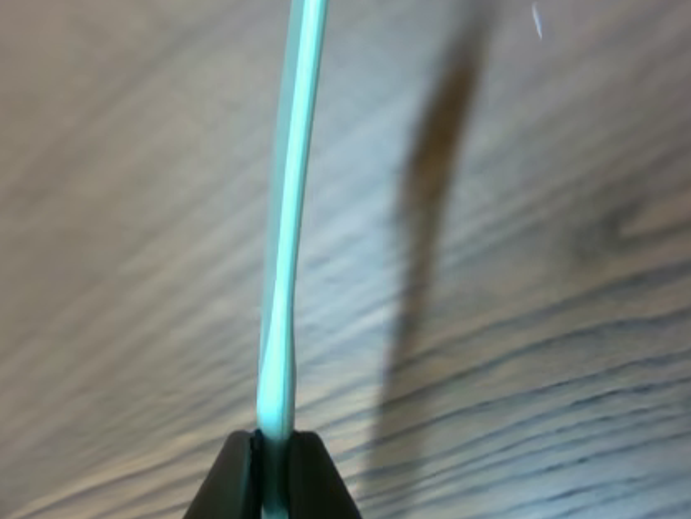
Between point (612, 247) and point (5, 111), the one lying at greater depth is point (5, 111).
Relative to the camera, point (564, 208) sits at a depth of 6 inches.
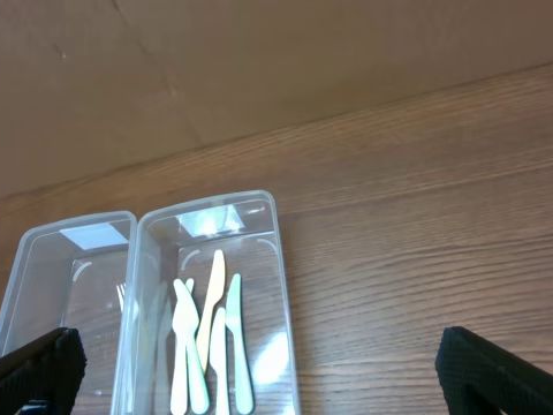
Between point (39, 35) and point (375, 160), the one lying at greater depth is point (375, 160).
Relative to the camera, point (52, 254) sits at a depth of 22 inches.
